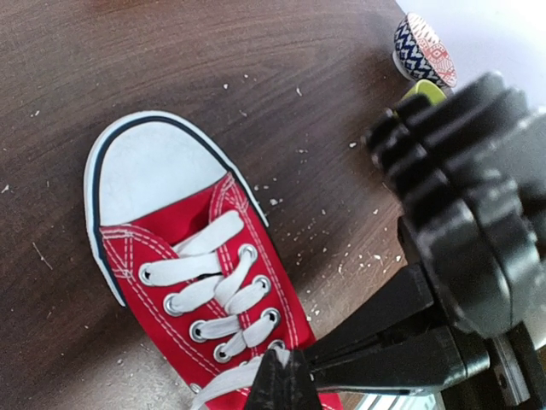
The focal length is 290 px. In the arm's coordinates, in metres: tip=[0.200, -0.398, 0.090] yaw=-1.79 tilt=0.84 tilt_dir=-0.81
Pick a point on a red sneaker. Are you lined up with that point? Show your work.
Red sneaker: at (184, 252)
Going straight down, the gripper lands at: (244, 345)
Offset right in the image: about -0.028 m
Offset up in the image: about 0.042 m
Image right, in the arm's axes = (cos(yaw), sin(yaw)) = (cos(-1.79), sin(-1.79)) = (-0.217, -0.976)
Image up, in the arm's axes = (-sin(yaw), cos(yaw)) = (0.976, -0.217)
Move = offset right * image right + offset up * image up = -0.028 * (-0.217, -0.976) + 0.042 * (0.976, -0.217) = (0.047, 0.018) m
Goal = tip + move = (0.200, -0.398) + (0.047, 0.018) = (0.247, -0.380) m
Distance to move = sqrt(0.047^2 + 0.018^2) = 0.050 m
Lined up (within 0.02 m)? 0.050 >= 0.02, so no
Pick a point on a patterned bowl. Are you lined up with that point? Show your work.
Patterned bowl: at (421, 57)
Going straight down, the gripper lands at: (244, 345)
Offset right in the image: about 0.202 m
Offset up in the image: about 0.274 m
Image right, in the arm's axes = (cos(yaw), sin(yaw)) = (cos(-1.79), sin(-1.79)) = (-0.217, -0.976)
Image up, in the arm's axes = (-sin(yaw), cos(yaw)) = (0.976, -0.217)
Move = offset right * image right + offset up * image up = 0.202 * (-0.217, -0.976) + 0.274 * (0.976, -0.217) = (0.224, -0.257) m
Goal = tip + move = (0.200, -0.398) + (0.224, -0.257) = (0.424, -0.655) m
Distance to move = sqrt(0.224^2 + (-0.257)^2) = 0.341 m
Lined up (within 0.02 m)? 0.341 >= 0.02, so no
